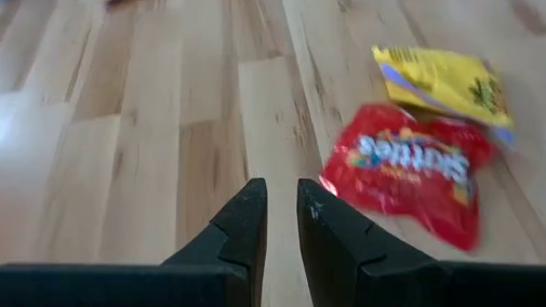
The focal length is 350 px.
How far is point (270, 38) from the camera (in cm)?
27.8
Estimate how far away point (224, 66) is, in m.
0.267
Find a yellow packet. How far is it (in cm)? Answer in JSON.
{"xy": [440, 80], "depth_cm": 19.7}
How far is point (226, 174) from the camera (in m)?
0.212
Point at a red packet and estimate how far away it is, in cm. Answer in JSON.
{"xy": [404, 161], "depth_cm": 18.5}
